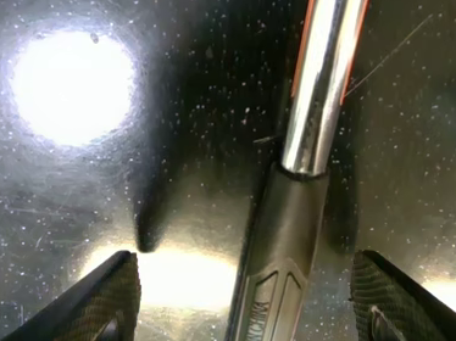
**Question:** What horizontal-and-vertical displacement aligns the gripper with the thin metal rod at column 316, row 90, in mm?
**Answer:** right 14, up 44

